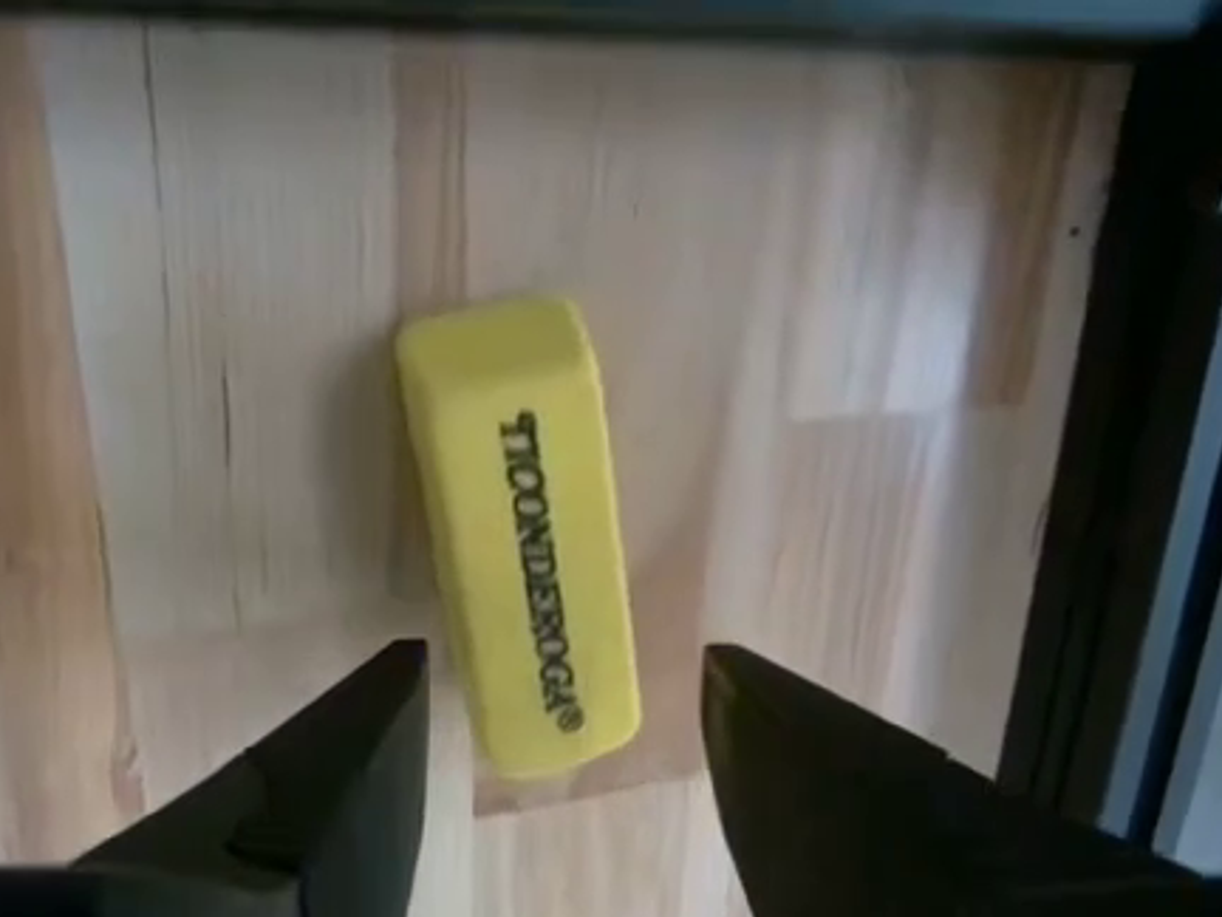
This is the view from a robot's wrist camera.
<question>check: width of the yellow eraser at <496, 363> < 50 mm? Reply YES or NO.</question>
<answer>YES</answer>
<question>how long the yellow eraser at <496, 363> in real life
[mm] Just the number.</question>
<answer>59</answer>
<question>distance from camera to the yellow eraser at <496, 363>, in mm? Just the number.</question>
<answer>103</answer>
